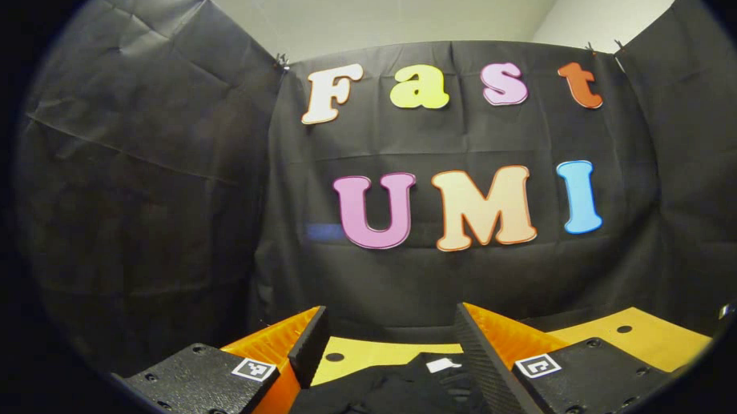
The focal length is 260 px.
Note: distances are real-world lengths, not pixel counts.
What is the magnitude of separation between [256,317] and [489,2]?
2.82 m

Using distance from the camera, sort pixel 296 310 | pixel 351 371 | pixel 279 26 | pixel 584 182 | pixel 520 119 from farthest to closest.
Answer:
1. pixel 279 26
2. pixel 296 310
3. pixel 520 119
4. pixel 584 182
5. pixel 351 371

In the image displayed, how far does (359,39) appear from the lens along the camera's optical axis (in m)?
2.01

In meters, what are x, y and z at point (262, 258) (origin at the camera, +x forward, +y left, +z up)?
(0.973, 0.441, -0.247)

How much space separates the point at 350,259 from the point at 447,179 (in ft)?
1.55

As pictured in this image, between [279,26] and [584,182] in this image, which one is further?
[279,26]

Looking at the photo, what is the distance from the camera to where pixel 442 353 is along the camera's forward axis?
1.877ft

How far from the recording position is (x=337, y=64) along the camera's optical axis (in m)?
1.05

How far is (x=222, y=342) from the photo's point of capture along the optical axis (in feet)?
2.19

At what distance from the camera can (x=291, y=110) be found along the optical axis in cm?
109.2

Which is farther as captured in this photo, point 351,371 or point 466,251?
point 466,251

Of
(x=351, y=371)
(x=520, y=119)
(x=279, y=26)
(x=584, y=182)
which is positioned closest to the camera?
(x=351, y=371)

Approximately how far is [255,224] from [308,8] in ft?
7.04

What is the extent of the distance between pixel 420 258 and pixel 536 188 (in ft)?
1.56

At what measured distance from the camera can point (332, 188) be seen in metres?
0.97

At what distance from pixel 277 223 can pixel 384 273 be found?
49.8cm

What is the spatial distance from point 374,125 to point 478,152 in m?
0.41

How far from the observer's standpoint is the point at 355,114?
3.196 feet

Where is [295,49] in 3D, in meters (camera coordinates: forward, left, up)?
(2.168, 0.850, 1.896)

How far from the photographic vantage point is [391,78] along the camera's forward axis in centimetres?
93.8

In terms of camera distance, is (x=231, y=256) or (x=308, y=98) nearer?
(x=231, y=256)

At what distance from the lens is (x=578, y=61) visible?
2.046 feet

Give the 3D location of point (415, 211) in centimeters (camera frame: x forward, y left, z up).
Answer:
(84.8, -15.8, -2.0)
